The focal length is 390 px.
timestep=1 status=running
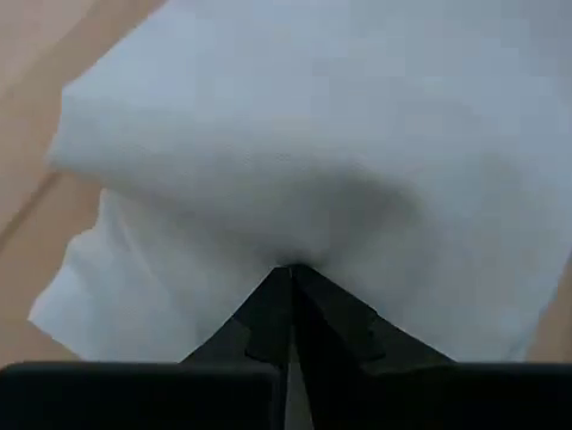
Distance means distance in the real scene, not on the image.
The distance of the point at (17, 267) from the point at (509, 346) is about 149 mm.
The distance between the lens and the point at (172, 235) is 120 mm.
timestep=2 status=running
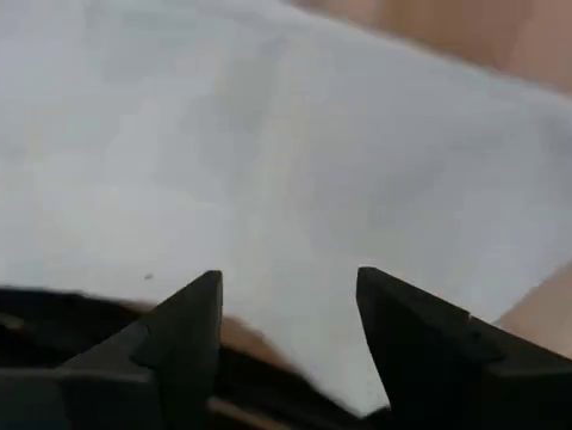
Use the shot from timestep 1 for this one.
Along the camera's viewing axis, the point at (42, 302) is 109 mm out.
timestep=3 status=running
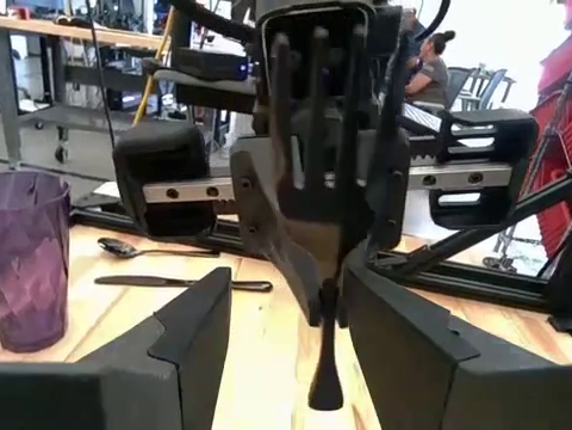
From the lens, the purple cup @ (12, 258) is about 304 mm away.
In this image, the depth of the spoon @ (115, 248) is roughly 519 mm.
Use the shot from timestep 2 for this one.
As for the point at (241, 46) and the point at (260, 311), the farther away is the point at (260, 311).
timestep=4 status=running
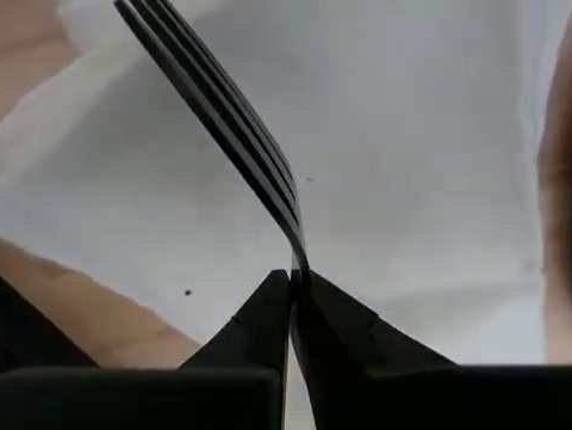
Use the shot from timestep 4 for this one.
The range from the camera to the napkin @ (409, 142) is 123 mm.
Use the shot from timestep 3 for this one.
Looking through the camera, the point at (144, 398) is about 42 mm away.
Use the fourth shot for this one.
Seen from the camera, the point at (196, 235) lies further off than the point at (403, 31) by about 40 mm.
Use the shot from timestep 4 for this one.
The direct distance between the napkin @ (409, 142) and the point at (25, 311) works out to 172 mm.
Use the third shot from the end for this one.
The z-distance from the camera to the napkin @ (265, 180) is 158 mm.
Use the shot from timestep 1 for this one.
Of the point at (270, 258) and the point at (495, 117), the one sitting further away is the point at (495, 117).
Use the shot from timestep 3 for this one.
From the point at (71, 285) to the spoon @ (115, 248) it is 84 mm.
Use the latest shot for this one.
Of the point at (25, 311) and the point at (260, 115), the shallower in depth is the point at (260, 115).
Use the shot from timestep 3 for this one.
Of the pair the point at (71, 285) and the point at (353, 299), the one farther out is the point at (71, 285).
